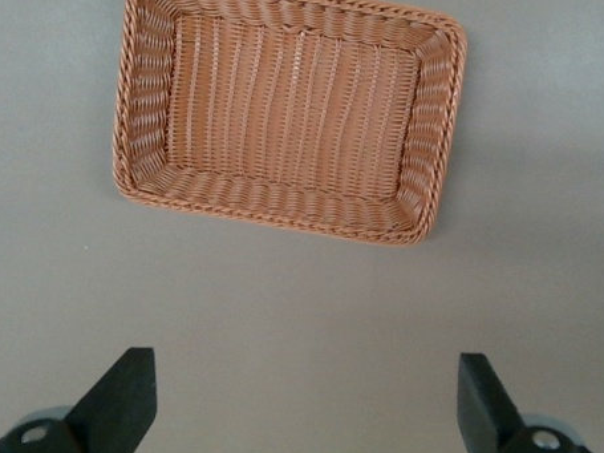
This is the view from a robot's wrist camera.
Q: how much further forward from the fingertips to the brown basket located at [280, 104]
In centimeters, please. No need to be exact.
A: 43 centimeters
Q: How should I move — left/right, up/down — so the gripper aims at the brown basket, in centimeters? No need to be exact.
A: 6 centimeters to the left; 12 centimeters up
